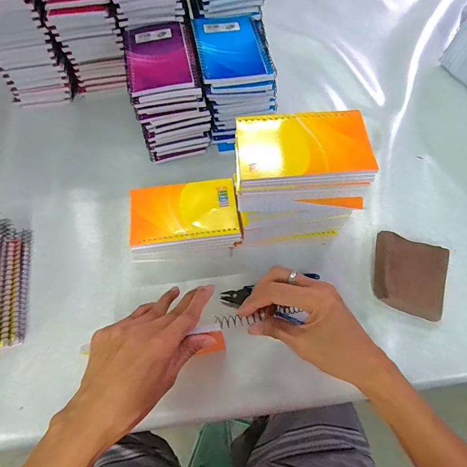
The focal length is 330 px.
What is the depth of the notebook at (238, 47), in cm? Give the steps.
Edge pixels: (198, 54), (269, 54)
True span: about 9.7 cm
Span in pixels = 269 - 198 = 71 px
Depth = focal length * true span / span in pixels = 330 * 9.7 / 71 = 45.1 cm
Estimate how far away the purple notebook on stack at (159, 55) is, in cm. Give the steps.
Edge pixels: (125, 61), (191, 50)
True span: about 9.0 cm
Span in pixels = sqrt((191 - 125)^2 + (61 - 50)^2) = 67 px
Depth = focal length * true span / span in pixels = 330 * 9.0 / 67 = 44.3 cm
